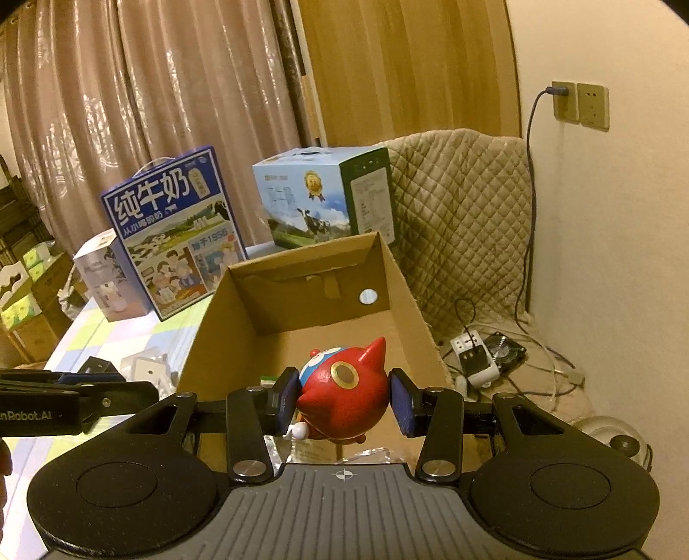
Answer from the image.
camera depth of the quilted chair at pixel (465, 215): 71 cm
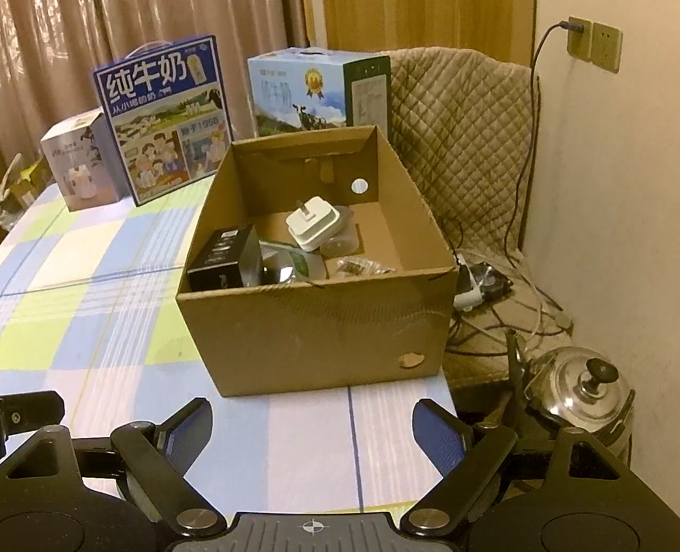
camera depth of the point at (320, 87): 63 cm
